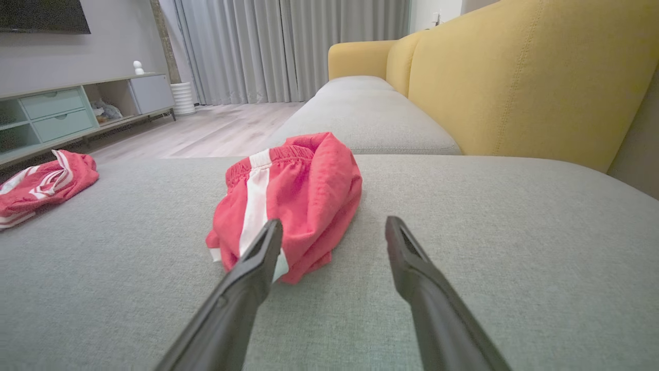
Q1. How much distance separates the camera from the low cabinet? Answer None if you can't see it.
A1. About 184 cm.

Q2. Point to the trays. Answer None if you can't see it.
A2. None

